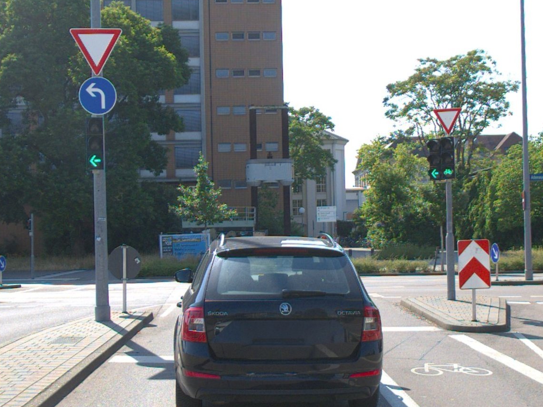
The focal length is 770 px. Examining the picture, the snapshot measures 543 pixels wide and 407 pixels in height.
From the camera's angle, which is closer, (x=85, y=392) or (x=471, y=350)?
(x=85, y=392)

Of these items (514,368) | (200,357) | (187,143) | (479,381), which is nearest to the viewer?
(200,357)

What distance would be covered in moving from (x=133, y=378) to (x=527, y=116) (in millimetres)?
19552

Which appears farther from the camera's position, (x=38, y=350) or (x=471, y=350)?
(x=471, y=350)

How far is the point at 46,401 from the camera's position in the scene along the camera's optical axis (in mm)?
6460

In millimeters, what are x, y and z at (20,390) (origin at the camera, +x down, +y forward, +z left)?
(1589, 6755, 2234)

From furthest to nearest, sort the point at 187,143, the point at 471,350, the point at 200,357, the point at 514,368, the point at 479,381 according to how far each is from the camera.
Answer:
the point at 187,143
the point at 471,350
the point at 514,368
the point at 479,381
the point at 200,357

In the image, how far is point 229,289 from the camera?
557 cm

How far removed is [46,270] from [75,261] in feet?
14.8

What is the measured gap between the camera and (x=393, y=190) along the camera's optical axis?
248 feet

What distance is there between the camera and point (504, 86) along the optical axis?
6815cm

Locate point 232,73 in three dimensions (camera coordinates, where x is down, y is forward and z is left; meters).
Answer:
(-12.67, 78.89, 3.99)

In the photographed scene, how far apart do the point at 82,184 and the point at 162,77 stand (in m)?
9.47

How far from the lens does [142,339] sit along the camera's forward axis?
11.1 metres

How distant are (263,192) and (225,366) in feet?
201

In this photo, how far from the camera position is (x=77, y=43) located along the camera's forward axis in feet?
41.0

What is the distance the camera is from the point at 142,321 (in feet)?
40.3

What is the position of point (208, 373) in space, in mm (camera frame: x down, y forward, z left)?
(1167, 5475, 452)

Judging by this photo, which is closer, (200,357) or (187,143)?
(200,357)

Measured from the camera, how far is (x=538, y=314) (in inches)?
548

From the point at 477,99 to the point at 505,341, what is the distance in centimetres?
5534

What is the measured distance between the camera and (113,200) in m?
51.9

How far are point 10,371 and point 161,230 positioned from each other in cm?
5040
